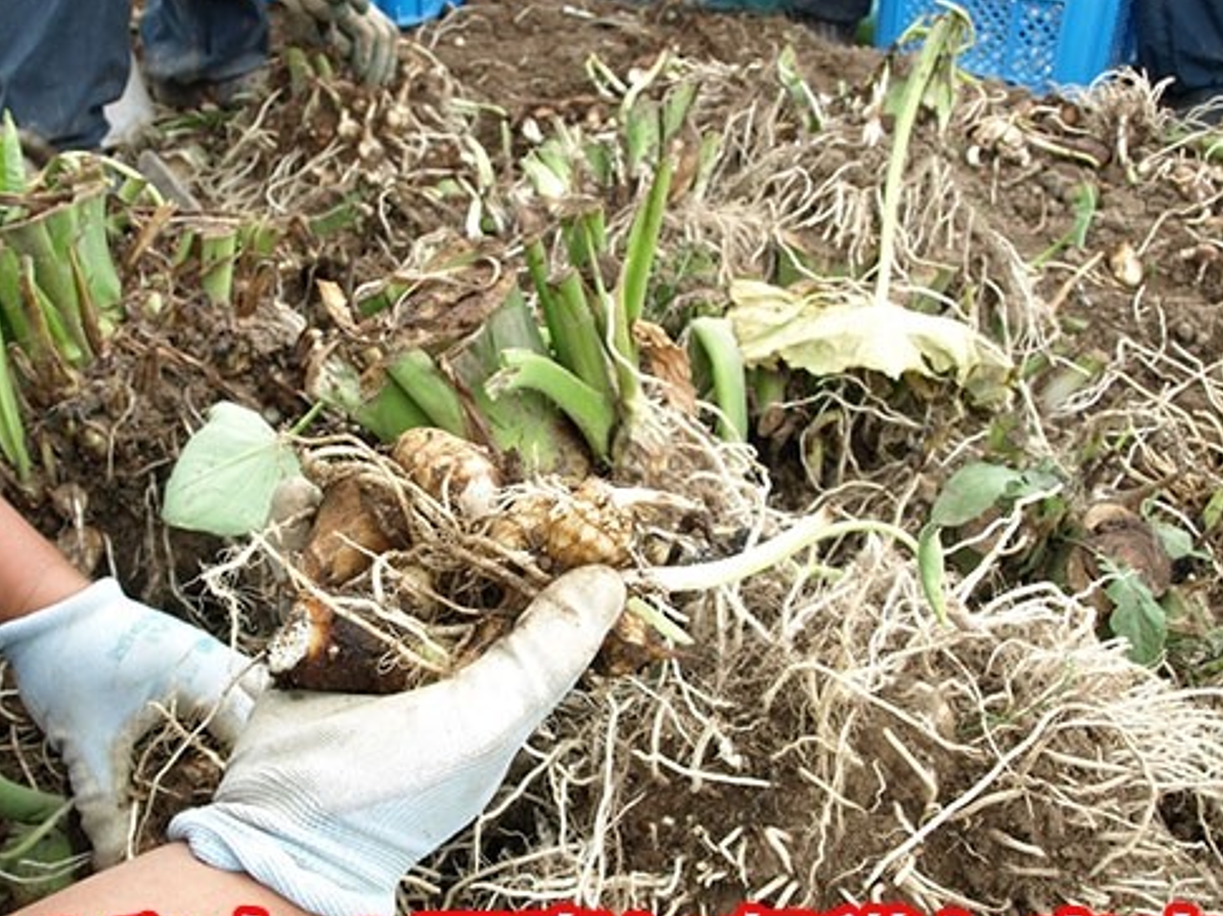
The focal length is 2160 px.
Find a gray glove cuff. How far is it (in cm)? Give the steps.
Pixel: (293, 856)
Edges: (179, 814), (396, 894)
Span in the image = √((396 - 179)² + (894 - 814)²) = 231 px
Actual span ≈ 9.0 cm
Depth = focal length · actual span / span in the image = 2160 · 9.0 / 231 = 84.2 cm
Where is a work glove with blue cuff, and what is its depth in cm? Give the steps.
Pixel: (391, 763)
Edges: (225, 869), (622, 602)
Span in the image = √((622 - 225)² + (869 - 602)²) = 478 px
Actual span ≈ 19.0 cm
Depth = focal length · actual span / span in the image = 2160 · 19.0 / 478 = 85.9 cm
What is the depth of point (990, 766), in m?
0.943
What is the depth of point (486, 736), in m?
0.858
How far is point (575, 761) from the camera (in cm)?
94.2
